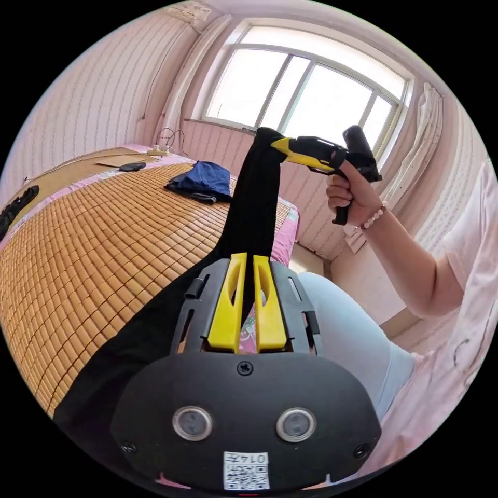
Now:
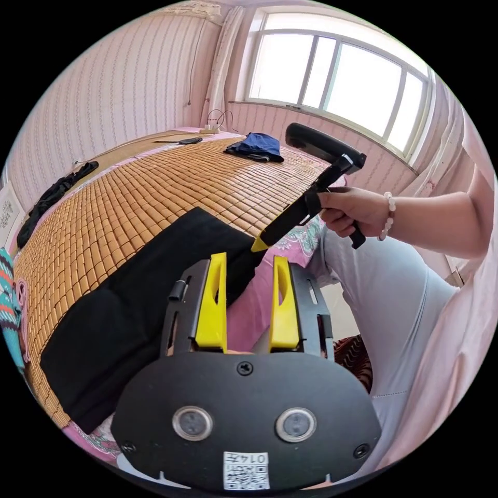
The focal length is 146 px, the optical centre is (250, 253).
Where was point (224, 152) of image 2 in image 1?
[165, 188]
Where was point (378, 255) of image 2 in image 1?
[341, 351]
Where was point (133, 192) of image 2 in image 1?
[56, 258]
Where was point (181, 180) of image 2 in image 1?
[106, 240]
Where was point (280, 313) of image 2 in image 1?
moved
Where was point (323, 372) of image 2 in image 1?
on the gripper
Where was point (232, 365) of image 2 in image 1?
on the gripper
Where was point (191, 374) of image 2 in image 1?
on the gripper
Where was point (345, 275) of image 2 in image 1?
hidden
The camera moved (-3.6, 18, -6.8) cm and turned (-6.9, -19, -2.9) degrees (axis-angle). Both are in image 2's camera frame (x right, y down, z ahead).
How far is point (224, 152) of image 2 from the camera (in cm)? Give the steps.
In image 1: (165, 188)
Lens distortion: too large to triangulate
Estimated depth ≈ 73.1 cm
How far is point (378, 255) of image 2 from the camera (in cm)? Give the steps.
In image 1: (341, 351)
Lens distortion: too large to triangulate
Estimated depth ≈ 24.1 cm
